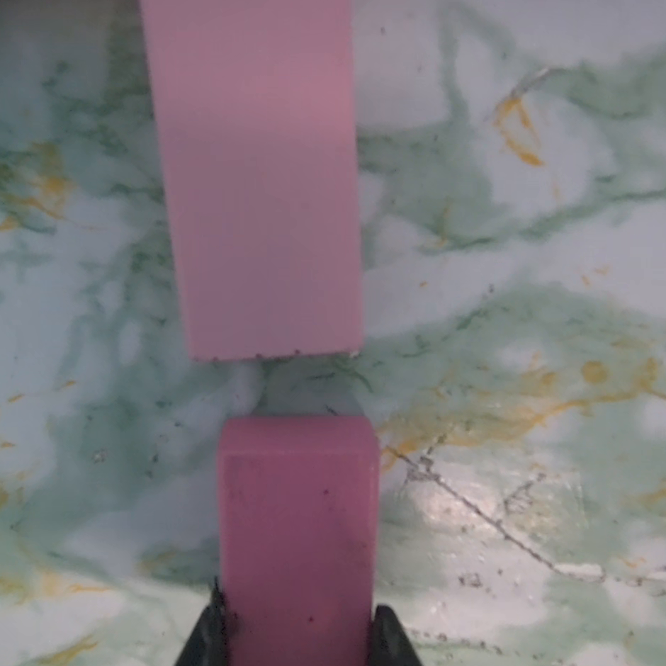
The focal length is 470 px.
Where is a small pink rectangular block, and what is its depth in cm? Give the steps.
Pixel: (297, 465)
Opposite edges: (221, 577), (372, 575)
Apparent span = √((372 - 221)² + (577 - 575)²) = 151 px
True span ≈ 2.7 cm
Distance from the camera = focal length × true span / apparent span = 470 × 2.7 / 151 = 8.4 cm
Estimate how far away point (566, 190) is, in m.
0.085
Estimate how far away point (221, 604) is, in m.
0.092
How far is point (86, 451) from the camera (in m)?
0.099
